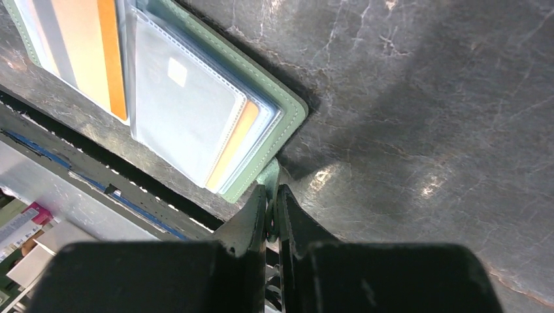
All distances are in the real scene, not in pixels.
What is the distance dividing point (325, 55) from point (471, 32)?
41 mm

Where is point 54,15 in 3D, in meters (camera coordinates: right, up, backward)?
(-0.108, 0.069, -0.136)

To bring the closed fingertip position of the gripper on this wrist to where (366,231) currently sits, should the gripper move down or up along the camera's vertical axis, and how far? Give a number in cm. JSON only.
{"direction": "down", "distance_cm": 2.3}

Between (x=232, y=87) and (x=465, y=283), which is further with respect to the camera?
(x=232, y=87)

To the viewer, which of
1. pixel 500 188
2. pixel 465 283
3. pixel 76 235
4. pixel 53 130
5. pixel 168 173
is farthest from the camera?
pixel 76 235

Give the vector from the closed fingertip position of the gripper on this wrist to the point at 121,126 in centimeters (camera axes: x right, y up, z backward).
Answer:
(-10.8, 3.9, -5.0)

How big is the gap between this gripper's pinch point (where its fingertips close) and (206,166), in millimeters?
41

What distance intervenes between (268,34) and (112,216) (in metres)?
0.386

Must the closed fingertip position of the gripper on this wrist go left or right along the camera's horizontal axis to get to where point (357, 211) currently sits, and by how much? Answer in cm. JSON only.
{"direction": "right", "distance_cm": 4.3}

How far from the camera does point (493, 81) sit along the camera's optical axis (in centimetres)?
7.8

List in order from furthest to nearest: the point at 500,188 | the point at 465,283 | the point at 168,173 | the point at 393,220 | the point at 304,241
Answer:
the point at 168,173, the point at 393,220, the point at 500,188, the point at 304,241, the point at 465,283

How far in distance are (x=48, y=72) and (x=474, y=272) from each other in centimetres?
25.3

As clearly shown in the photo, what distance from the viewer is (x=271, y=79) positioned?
0.108m

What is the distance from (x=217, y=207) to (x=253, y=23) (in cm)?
15.3

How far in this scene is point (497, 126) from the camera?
86 millimetres

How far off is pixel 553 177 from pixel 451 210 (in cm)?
3.5

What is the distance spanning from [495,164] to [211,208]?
0.604 ft

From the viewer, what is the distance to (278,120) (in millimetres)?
117

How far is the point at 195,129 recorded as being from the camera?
0.142 meters

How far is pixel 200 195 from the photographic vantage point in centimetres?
21.9

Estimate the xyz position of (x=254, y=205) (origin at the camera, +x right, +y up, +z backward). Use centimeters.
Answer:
(-0.8, -1.8, -10.9)

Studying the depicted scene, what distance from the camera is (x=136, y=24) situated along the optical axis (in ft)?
0.380

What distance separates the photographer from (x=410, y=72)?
0.087m

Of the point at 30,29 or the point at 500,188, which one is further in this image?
the point at 30,29

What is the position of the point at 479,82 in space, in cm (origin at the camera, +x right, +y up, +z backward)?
(5.8, 2.2, -8.0)

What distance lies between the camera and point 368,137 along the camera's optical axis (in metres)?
0.110

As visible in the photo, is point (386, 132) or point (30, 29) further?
point (30, 29)
